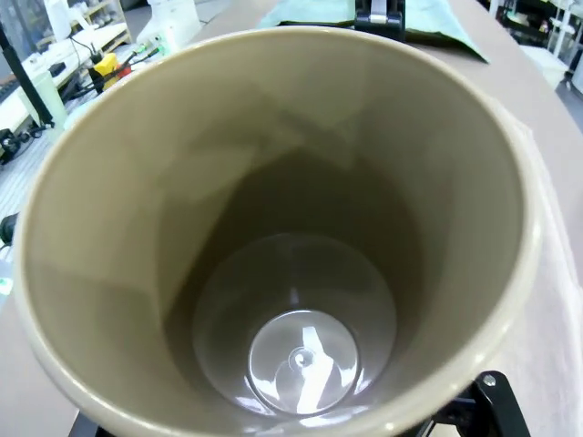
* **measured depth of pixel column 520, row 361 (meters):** 0.153
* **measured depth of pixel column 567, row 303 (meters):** 0.177
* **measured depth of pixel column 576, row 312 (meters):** 0.173
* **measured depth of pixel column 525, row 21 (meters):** 1.807
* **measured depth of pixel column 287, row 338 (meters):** 0.147
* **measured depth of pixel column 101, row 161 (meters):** 0.090
